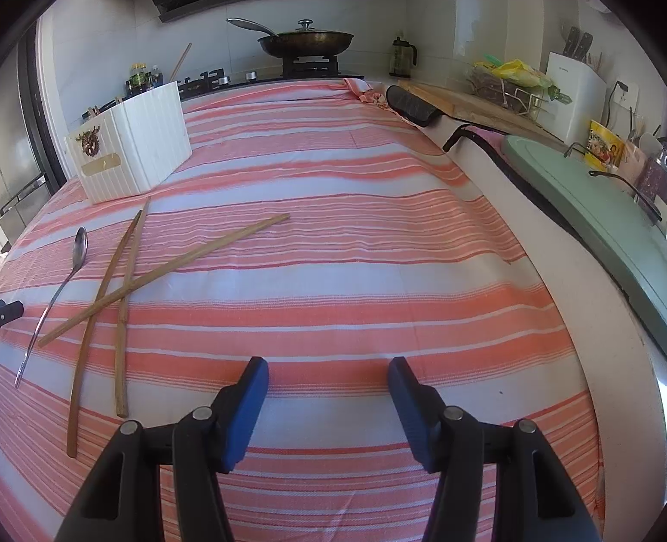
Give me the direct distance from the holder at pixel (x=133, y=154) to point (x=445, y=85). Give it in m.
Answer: approximately 0.807 m
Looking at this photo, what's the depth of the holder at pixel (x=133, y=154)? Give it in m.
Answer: approximately 0.217 m
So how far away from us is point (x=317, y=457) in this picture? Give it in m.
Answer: approximately 0.090 m
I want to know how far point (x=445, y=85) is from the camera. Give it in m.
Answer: approximately 0.602 m
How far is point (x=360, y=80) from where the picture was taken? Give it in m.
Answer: approximately 0.517 m
